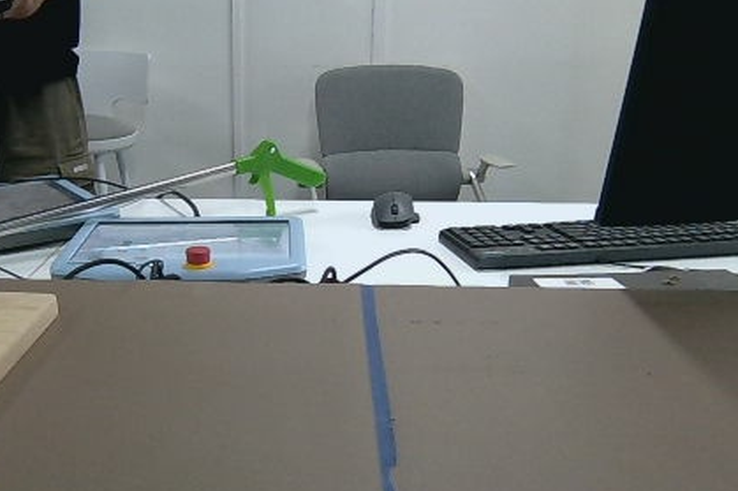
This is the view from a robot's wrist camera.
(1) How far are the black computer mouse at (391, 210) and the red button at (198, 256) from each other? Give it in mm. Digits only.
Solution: 394
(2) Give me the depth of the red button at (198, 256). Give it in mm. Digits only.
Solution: 920
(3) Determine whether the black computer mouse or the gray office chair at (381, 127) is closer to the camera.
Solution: black computer mouse
